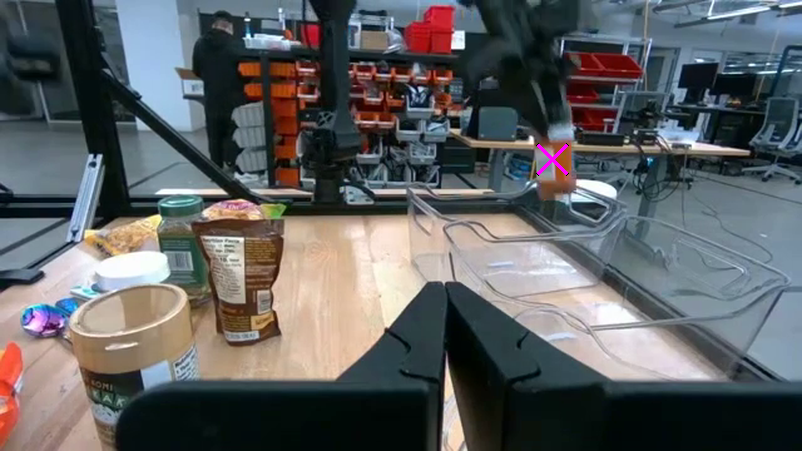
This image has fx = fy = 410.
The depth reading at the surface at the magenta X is 475 mm.
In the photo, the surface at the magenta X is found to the right of the gripper.
